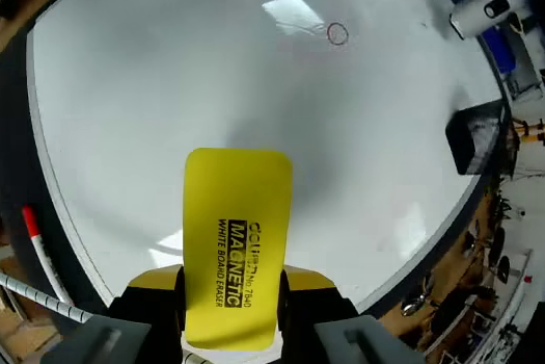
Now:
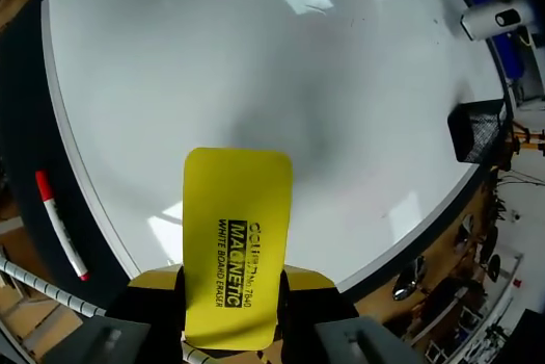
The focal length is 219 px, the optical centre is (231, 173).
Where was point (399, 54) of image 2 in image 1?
[393, 63]
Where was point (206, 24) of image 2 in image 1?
[185, 48]
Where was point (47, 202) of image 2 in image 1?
[34, 238]
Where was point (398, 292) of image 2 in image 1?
[406, 308]
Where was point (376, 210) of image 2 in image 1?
[381, 235]
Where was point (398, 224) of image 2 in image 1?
[403, 241]
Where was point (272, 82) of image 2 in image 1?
[258, 107]
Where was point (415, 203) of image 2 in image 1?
[422, 220]
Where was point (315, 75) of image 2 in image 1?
[305, 95]
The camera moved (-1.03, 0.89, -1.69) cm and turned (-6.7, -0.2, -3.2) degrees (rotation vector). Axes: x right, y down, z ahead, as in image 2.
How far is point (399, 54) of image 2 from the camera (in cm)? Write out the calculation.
Match in image 1: (393, 63)
Lens distortion: too large to triangulate
Depth by eye ~ 17.8 cm
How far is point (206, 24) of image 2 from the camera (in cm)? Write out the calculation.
Match in image 1: (185, 48)
Lens distortion: too large to triangulate
Depth by eye ~ 17.8 cm
